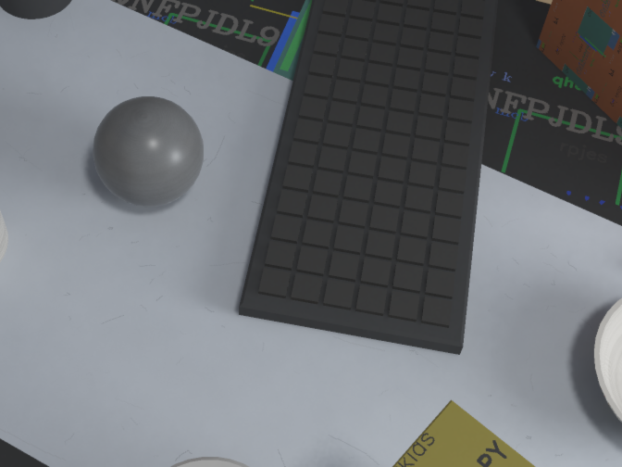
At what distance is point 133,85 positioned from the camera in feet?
2.260

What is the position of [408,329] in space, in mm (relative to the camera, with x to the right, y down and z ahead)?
(56, 55, 585)

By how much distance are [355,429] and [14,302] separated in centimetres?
21.2

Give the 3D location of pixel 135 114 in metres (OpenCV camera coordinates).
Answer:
(-0.102, -0.069, 0.592)

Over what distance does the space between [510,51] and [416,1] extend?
0.075m

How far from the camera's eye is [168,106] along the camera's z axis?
0.603 m

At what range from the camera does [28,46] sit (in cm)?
70.2

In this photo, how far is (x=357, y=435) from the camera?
56.4cm

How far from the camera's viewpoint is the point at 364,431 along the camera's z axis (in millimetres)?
566

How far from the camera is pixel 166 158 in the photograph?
59.0 cm

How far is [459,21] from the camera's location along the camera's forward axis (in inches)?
28.23

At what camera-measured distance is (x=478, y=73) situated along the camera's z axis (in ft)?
2.274

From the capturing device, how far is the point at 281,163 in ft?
2.111

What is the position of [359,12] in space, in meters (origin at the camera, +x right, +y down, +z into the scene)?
(0.034, -0.154, 0.714)

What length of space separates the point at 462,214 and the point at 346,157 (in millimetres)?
81

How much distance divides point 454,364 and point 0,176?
304 millimetres

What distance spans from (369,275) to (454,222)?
0.216 feet

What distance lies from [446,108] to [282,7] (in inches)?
5.85
